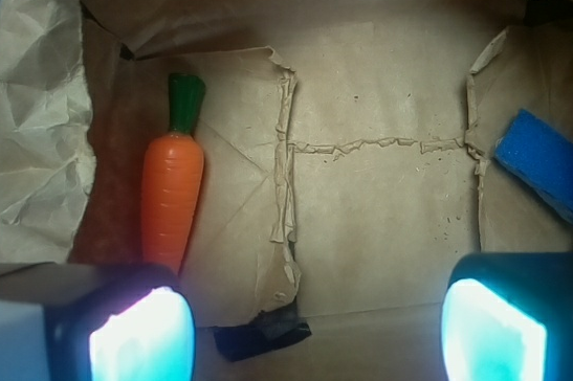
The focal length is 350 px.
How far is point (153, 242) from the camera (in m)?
0.18
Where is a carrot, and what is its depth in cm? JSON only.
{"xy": [173, 157], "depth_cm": 17.7}
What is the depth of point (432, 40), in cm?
20.0
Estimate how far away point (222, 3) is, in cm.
19.0
